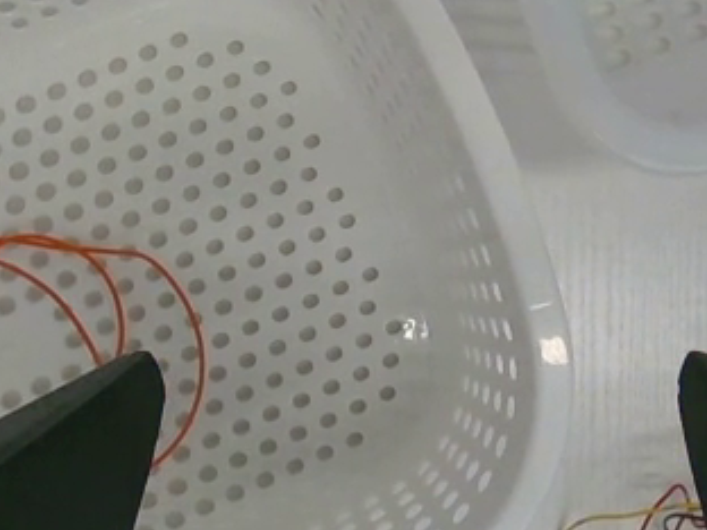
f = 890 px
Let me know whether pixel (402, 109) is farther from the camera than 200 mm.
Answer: Yes
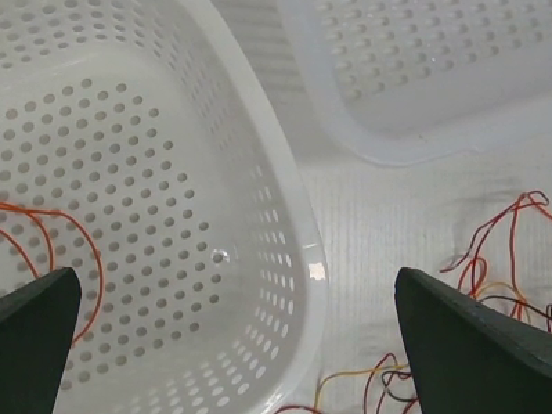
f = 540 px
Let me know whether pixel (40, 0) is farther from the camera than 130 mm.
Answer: Yes
